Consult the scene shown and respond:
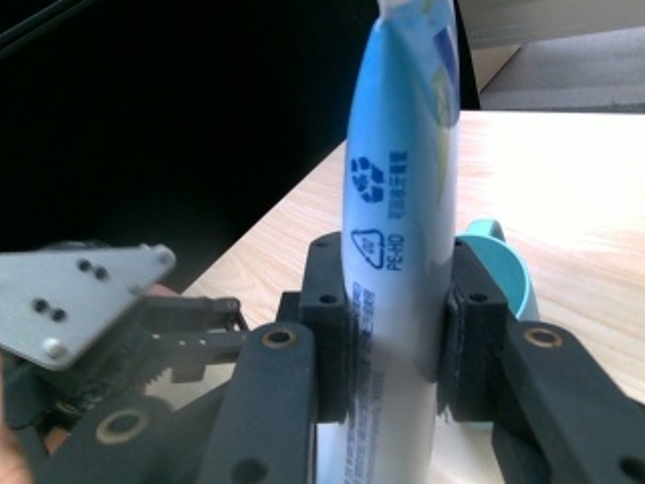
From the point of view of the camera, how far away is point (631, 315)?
277 mm

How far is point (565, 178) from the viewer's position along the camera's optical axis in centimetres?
39.3

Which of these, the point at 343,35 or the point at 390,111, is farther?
the point at 343,35

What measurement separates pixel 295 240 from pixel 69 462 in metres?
0.49

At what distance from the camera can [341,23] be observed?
4.613 ft

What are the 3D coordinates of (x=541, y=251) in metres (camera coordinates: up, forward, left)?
(-0.007, 0.349, -0.180)

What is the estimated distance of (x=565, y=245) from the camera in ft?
1.12

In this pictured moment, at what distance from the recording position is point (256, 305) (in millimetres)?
491

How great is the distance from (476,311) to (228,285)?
1.629ft

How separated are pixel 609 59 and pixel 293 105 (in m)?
1.21

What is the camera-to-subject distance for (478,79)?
1855mm

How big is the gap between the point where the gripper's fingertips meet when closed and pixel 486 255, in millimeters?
164

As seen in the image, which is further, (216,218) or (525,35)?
(525,35)

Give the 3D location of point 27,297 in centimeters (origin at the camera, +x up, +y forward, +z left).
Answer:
(-2.0, 16.2, 10.6)

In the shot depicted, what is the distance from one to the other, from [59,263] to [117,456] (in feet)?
0.46

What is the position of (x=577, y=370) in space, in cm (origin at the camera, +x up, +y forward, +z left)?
(-1.9, 6.2, -3.7)

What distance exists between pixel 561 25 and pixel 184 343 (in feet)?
5.21

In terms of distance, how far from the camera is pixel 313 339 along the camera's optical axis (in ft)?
0.23

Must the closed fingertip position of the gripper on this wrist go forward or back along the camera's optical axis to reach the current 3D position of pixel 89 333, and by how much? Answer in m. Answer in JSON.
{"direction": "forward", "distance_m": 0.052}

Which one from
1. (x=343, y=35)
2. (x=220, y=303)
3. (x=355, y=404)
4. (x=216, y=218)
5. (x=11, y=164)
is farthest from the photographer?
(x=343, y=35)

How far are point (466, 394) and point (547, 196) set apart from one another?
364 millimetres

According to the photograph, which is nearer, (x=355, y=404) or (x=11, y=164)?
(x=355, y=404)

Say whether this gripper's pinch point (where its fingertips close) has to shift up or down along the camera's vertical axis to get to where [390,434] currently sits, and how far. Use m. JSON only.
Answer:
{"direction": "down", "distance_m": 0.030}

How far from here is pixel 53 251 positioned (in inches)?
6.87

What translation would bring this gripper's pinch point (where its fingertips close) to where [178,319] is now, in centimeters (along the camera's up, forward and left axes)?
(-3.4, 11.8, 8.9)

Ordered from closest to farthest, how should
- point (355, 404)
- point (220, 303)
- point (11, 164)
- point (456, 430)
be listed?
point (355, 404) → point (220, 303) → point (456, 430) → point (11, 164)

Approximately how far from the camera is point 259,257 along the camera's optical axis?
22.01 inches
